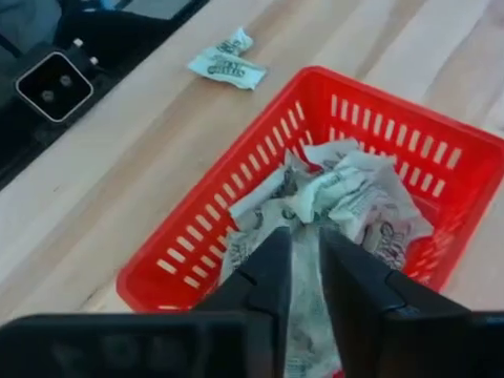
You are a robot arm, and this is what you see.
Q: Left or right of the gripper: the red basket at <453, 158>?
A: right
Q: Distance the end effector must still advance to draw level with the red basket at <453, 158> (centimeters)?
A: around 6.9 centimeters
